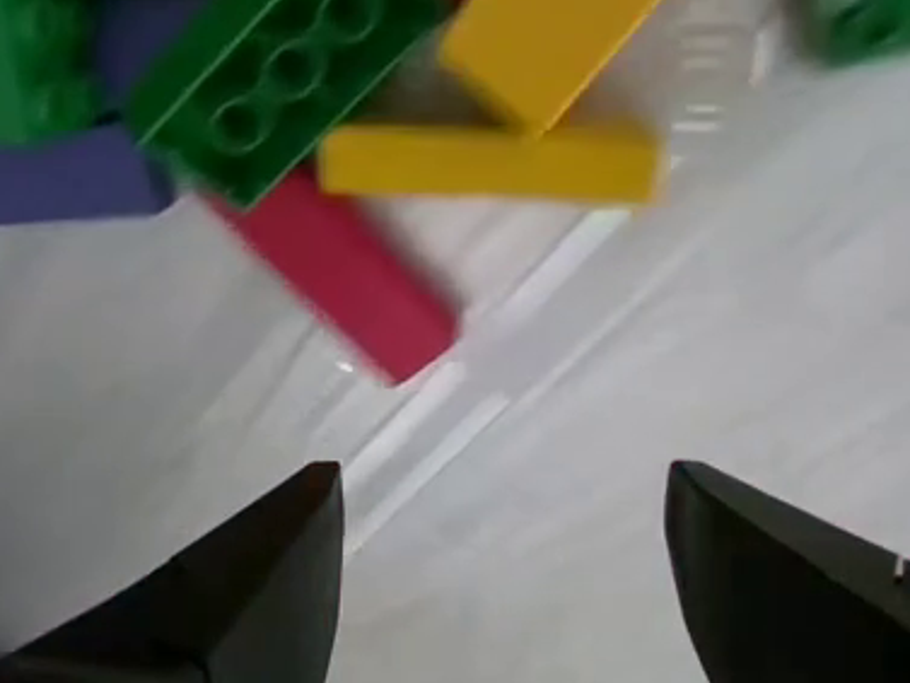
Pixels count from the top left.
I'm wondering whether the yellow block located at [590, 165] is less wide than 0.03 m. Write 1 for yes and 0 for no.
1

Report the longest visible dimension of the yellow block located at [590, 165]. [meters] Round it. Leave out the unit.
0.08

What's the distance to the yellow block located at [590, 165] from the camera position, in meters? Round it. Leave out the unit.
0.17

